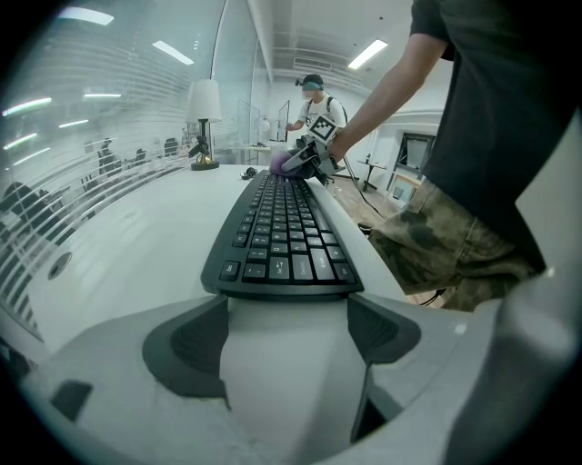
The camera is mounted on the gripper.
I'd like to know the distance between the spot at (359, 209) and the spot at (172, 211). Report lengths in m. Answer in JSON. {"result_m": 2.46}
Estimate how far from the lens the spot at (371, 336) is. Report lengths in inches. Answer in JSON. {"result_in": 2}
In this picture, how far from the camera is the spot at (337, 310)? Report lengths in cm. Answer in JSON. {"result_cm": 10}
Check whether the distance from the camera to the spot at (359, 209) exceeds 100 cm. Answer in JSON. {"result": true}
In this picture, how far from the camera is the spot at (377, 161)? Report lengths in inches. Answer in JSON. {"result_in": 137}
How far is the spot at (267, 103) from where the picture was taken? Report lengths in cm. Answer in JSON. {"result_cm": 264}
